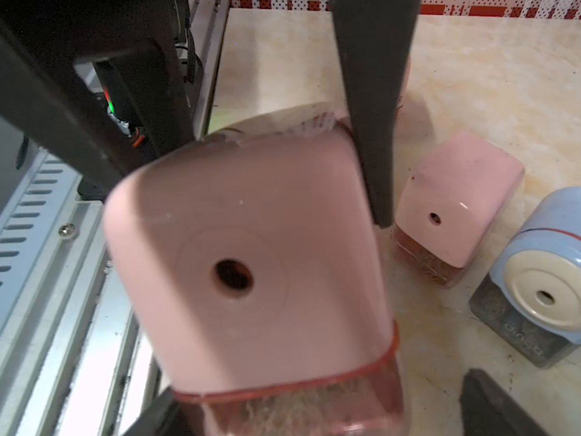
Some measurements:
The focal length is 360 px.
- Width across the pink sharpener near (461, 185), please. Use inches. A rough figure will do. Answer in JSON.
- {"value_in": 2}
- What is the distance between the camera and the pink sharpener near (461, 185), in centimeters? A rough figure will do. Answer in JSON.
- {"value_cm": 21}
